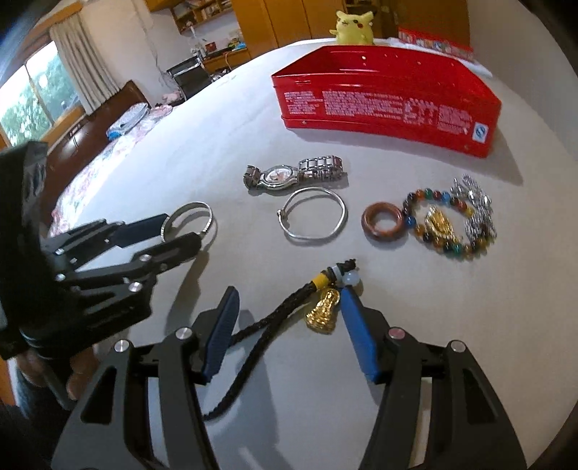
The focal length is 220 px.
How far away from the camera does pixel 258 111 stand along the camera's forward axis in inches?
11.46

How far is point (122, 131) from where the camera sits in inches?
57.94

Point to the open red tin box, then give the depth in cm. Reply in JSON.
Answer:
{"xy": [383, 101], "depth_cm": 16.9}

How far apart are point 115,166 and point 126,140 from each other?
396 mm

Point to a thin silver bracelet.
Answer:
(313, 217)

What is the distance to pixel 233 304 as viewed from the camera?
0.347 feet

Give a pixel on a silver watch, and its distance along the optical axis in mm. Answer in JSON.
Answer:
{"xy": [294, 174], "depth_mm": 180}

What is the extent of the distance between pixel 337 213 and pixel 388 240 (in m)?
0.042

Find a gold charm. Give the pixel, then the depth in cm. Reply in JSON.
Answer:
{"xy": [322, 313], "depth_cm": 11.5}

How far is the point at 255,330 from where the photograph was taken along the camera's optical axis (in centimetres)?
12.0

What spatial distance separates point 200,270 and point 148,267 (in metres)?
0.048

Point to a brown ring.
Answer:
(384, 221)

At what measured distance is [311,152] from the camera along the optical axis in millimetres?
203

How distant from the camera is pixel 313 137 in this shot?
0.219 metres

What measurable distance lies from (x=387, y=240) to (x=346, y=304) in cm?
5.5

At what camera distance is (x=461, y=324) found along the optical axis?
9.3cm

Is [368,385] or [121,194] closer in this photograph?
[368,385]

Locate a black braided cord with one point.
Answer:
(276, 318)

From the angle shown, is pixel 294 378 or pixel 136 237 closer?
pixel 294 378

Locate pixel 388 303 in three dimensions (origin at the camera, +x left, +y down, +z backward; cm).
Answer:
(-5.5, 3.7, -11.3)

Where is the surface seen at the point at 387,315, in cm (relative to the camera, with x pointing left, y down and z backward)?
(-5.4, 4.3, -10.9)

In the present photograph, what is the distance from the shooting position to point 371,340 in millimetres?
72
